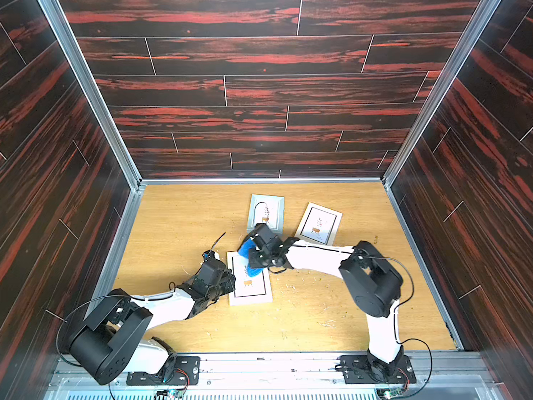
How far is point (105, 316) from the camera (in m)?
0.456
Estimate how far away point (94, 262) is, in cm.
95.1
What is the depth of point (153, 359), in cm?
59.9
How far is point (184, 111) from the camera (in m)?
0.969
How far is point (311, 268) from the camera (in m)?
0.634
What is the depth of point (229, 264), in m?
0.948
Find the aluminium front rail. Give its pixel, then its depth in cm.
(237, 376), 75.1 cm
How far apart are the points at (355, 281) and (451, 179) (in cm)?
63.3
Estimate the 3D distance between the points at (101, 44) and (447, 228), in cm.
125.9
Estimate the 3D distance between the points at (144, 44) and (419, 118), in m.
0.987
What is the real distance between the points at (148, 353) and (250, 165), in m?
0.830
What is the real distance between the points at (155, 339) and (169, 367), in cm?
7.5
